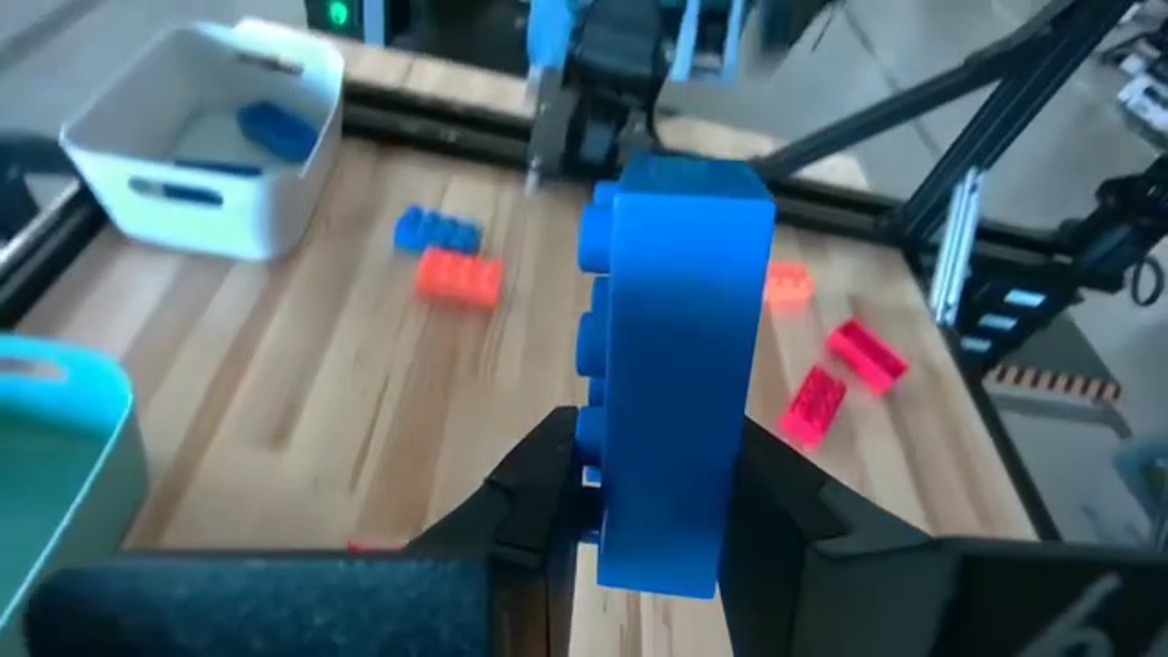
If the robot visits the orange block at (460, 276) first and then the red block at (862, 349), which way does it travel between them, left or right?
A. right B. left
A
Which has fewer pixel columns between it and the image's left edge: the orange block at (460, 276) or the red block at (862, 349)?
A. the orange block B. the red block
A
